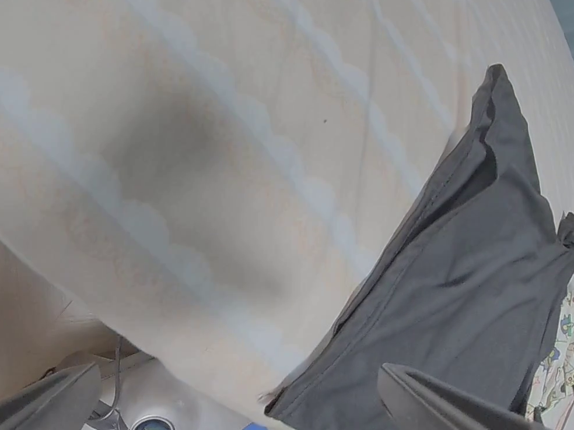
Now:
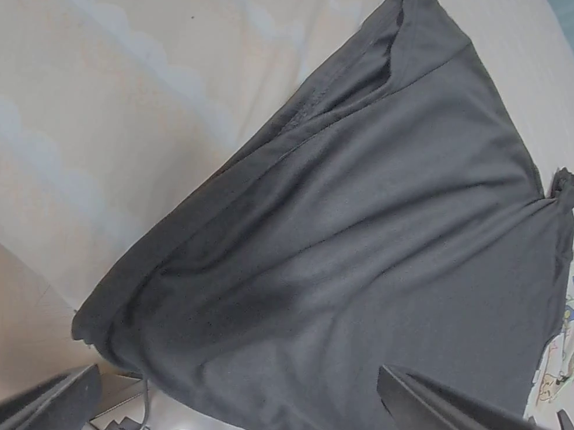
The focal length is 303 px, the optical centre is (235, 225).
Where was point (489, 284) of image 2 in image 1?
[501, 341]
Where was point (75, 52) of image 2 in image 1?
[221, 157]
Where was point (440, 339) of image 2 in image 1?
[461, 391]
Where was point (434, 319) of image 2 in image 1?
[460, 376]
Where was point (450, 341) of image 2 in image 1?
[467, 391]
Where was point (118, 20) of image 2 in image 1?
[261, 120]
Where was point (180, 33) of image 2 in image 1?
[316, 140]
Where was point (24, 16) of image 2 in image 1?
[157, 100]
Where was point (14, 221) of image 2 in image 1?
[151, 331]
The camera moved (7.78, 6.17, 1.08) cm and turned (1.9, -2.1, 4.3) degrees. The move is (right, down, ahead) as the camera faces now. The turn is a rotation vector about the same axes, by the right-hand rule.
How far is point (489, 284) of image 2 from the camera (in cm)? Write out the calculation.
Match in image 1: (501, 341)
Lens distortion: too large to triangulate
Depth ≈ 24.1 cm
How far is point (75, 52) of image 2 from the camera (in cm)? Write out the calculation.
Match in image 1: (221, 157)
Lens distortion: too large to triangulate
Depth ≈ 13.1 cm
